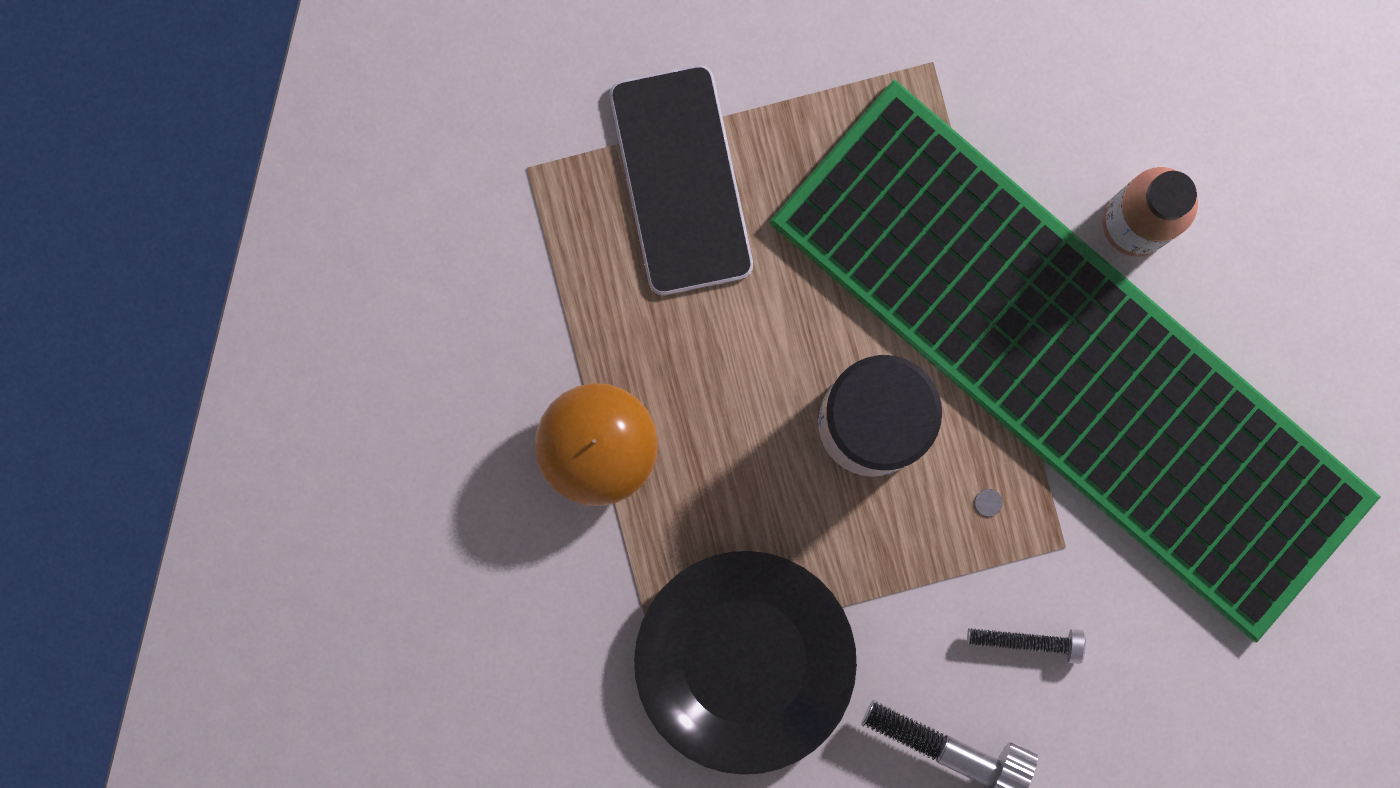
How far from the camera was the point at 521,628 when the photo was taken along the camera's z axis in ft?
5.671

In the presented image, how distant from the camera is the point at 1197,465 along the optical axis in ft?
5.654

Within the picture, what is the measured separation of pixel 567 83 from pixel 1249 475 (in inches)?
21.04

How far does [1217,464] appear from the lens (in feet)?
5.645

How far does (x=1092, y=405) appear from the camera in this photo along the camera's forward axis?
5.652 ft

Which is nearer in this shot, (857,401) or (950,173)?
(857,401)

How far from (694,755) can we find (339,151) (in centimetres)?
47.7

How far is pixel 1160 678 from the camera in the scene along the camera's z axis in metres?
1.729

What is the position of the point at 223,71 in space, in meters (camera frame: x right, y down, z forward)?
(-0.484, -0.327, 2.593)

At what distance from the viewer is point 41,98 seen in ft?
8.498

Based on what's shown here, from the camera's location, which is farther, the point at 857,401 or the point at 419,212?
the point at 419,212

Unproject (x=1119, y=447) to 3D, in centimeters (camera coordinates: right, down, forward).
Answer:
(28.3, 3.6, 172.1)

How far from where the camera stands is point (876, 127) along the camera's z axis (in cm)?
173.5

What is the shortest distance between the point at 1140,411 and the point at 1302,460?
0.372ft

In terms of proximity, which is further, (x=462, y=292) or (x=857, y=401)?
(x=462, y=292)

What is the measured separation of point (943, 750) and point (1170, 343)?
0.314 metres

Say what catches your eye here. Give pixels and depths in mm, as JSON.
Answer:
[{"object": "bottle", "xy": [1150, 211], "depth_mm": 1637}, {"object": "phone", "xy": [681, 180], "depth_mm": 1741}]

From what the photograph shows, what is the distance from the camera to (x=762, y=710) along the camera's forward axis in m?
1.720
